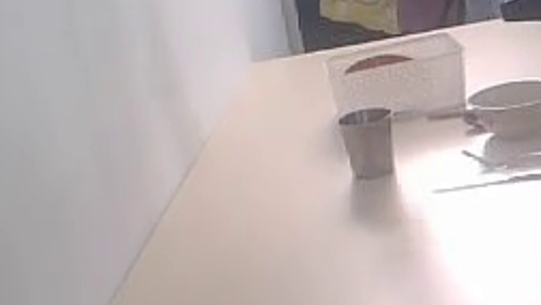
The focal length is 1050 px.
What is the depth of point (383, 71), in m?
1.45
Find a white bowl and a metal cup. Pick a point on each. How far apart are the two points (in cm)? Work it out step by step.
White bowl: pixel (514, 108), depth ≈ 130.2 cm
Metal cup: pixel (366, 129), depth ≈ 127.7 cm
Difference across the image ≈ 18.7 cm
Depth difference = 130.2 − 127.7 = 2.5 cm
Distance = √(difference across the image² + depth difference²) = √(18.7² + 2.5²) = 18.9 cm
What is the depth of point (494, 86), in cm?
140.1
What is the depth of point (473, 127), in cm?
135.1
